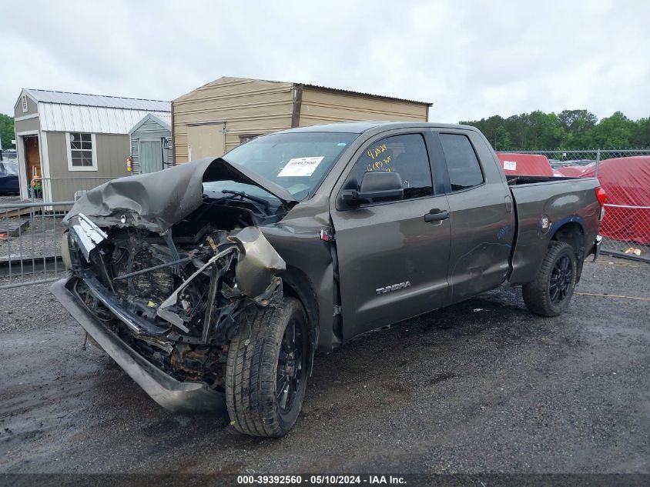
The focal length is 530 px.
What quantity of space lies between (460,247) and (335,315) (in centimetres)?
143

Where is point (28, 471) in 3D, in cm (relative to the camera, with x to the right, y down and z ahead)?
(-162, 125, 290)

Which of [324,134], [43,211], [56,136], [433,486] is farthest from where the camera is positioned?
[56,136]

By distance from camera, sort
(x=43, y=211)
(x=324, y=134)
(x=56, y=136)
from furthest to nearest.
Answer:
(x=56, y=136), (x=43, y=211), (x=324, y=134)

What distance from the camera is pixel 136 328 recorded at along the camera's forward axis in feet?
9.70

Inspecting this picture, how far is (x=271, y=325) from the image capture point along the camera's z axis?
305cm

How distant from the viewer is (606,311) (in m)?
6.07

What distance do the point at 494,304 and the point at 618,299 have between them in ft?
5.49

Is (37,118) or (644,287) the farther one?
(37,118)

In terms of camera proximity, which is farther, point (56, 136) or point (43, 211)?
point (56, 136)

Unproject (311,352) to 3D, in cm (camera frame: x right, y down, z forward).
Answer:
(-9, 73, 352)

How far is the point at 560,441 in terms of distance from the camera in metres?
3.27

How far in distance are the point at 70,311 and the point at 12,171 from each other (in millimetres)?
26822

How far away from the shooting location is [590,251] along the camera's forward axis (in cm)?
602

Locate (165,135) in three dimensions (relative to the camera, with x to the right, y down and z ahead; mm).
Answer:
(-5250, -3568, 17379)

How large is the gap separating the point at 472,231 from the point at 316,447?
2.27 metres

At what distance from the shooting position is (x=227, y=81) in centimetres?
1304

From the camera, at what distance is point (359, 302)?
3640 mm

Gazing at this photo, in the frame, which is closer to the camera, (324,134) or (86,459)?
(86,459)

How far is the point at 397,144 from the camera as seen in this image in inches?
165

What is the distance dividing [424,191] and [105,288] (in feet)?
8.08

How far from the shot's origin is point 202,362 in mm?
3081

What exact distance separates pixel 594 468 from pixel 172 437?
249 cm
